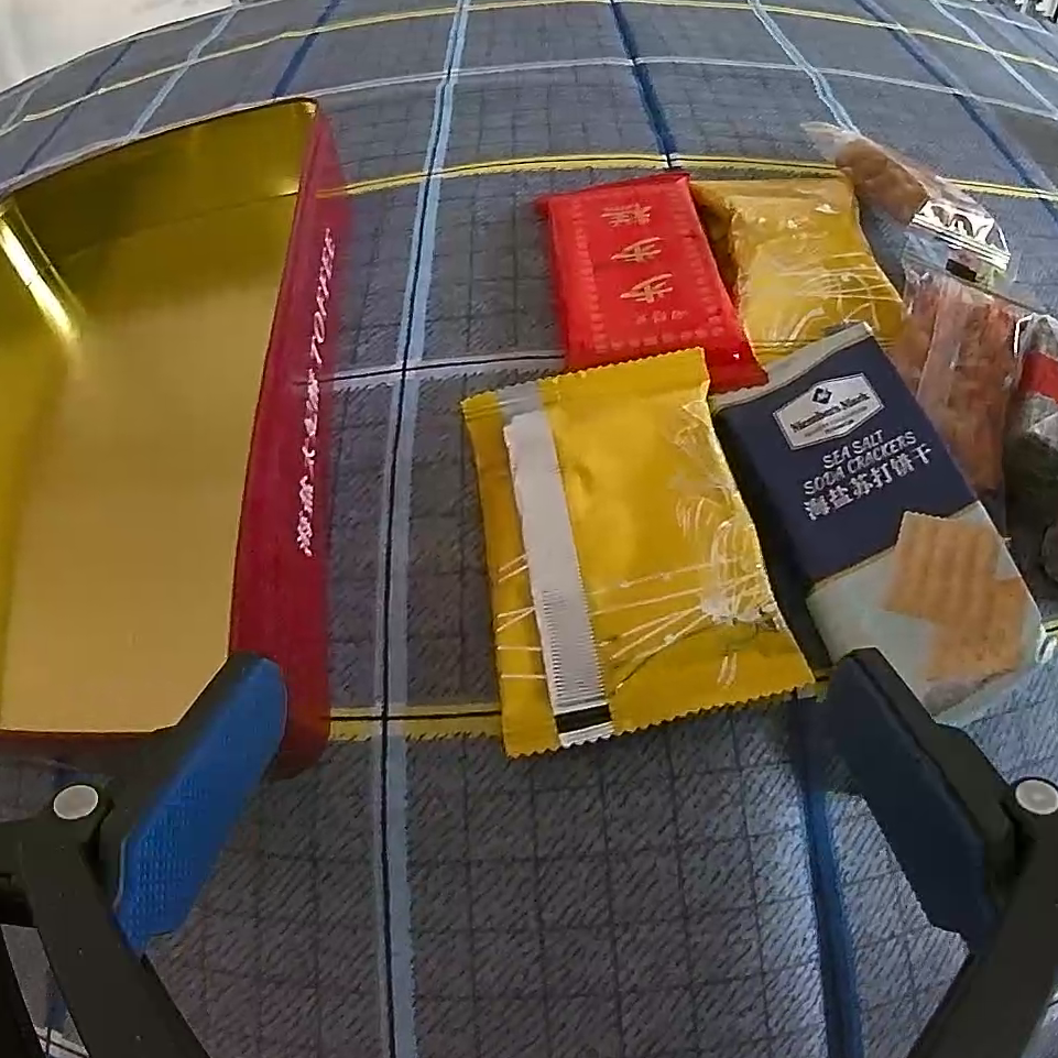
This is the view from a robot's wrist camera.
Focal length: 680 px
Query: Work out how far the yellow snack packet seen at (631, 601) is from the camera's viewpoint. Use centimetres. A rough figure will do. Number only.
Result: 16
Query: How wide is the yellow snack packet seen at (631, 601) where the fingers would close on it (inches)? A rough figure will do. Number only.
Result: 3
